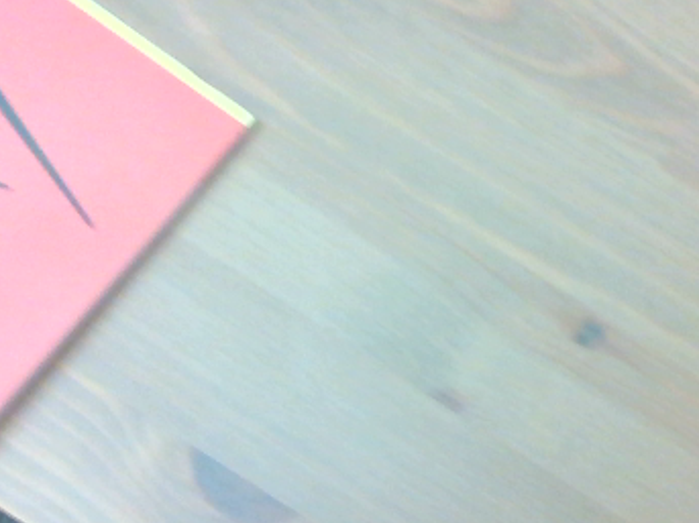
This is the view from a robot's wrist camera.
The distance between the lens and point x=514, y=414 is 337 mm.
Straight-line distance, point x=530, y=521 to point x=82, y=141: 160 mm.
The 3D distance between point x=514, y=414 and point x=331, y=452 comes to 51 mm.
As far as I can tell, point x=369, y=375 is 338 mm from the camera.
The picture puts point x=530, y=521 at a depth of 332 mm.
